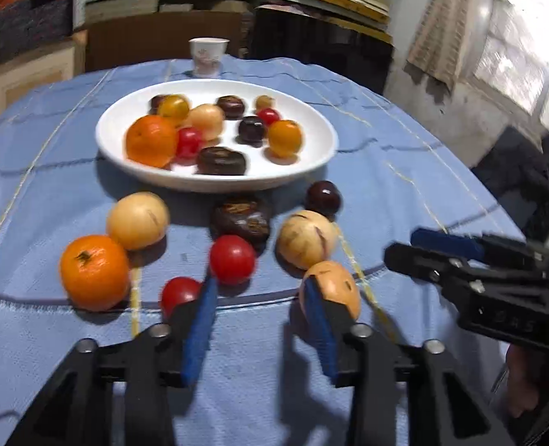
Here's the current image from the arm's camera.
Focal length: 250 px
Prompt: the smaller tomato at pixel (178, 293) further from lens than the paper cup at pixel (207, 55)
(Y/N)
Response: N

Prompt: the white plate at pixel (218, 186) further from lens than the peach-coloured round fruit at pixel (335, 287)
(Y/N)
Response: Y

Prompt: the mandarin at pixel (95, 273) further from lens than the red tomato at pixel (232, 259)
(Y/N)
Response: N

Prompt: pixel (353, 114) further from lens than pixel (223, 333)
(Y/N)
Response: Y

